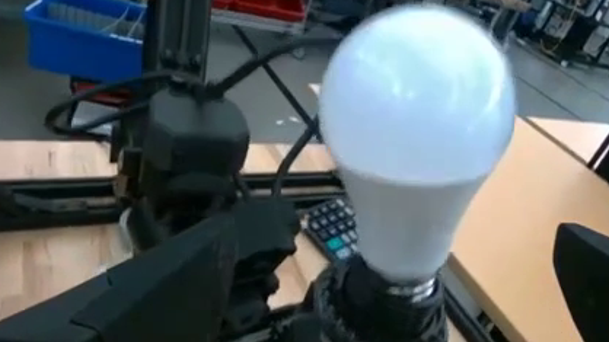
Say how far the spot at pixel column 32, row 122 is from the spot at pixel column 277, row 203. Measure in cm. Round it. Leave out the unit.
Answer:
207
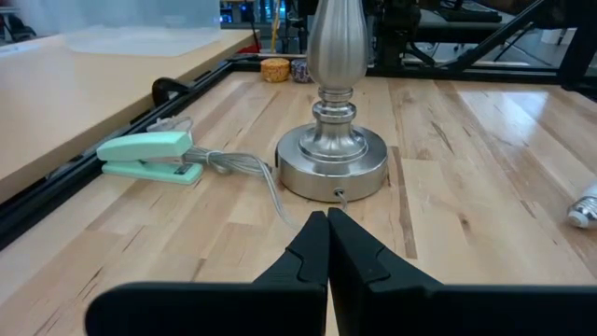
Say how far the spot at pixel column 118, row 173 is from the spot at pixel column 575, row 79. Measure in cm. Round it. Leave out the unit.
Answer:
77
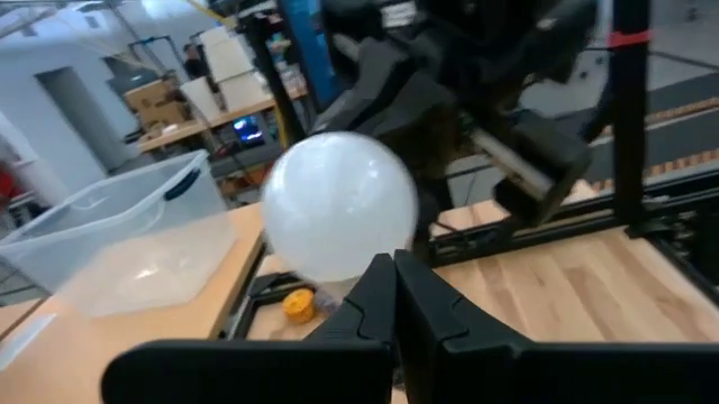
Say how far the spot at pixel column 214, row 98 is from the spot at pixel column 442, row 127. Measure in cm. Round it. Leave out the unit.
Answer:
237
